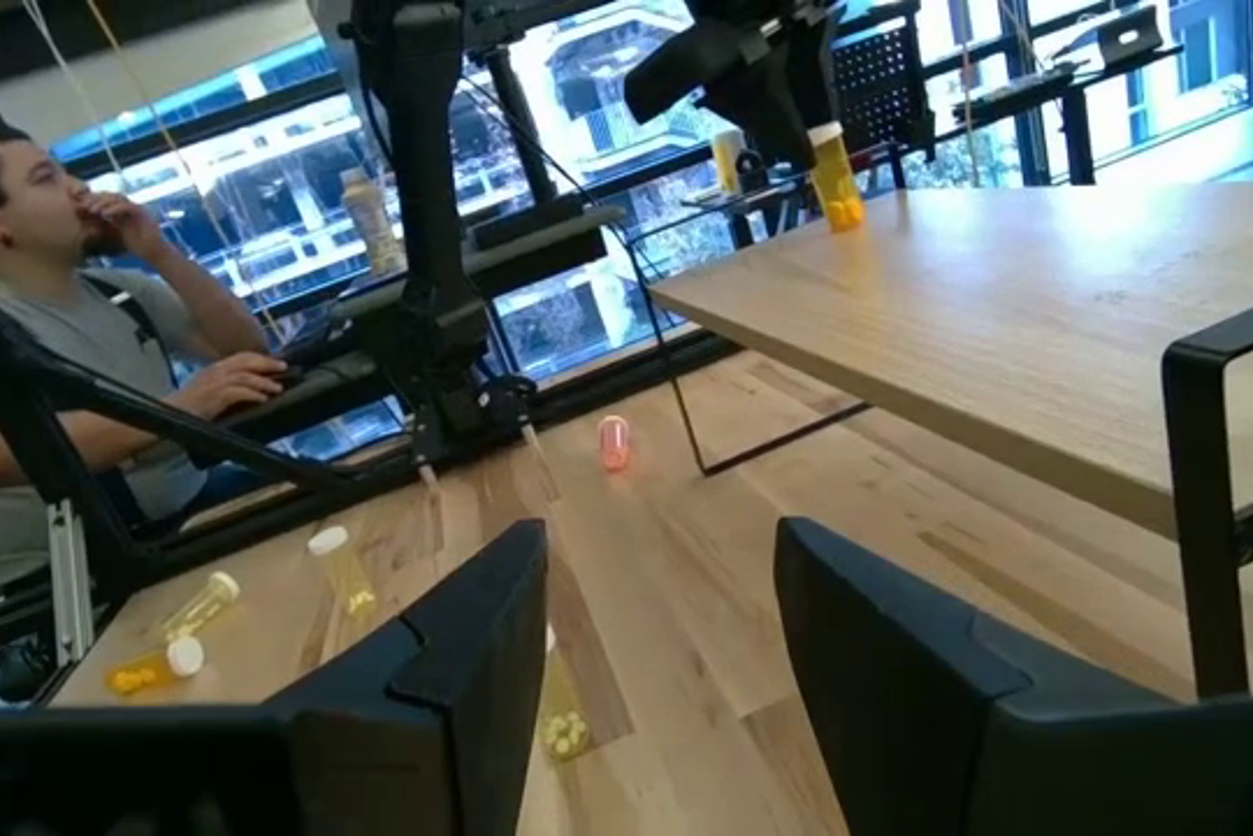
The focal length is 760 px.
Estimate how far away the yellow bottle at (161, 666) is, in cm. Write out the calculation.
Actual size: about 7.2 cm
Edges: (111, 689), (202, 649)
Size in the image = sqrt((202 - 111)^2 + (689 - 649)^2) = 99 px
Depth = focal length * actual size / size in the image = 760 * 7.2 / 99 = 55.3 cm
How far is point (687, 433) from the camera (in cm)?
64.7
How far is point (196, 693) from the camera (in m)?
0.506
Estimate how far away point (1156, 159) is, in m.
3.705
